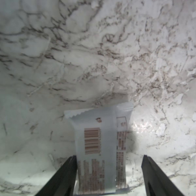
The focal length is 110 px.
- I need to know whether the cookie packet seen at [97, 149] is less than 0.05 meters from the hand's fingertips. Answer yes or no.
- yes
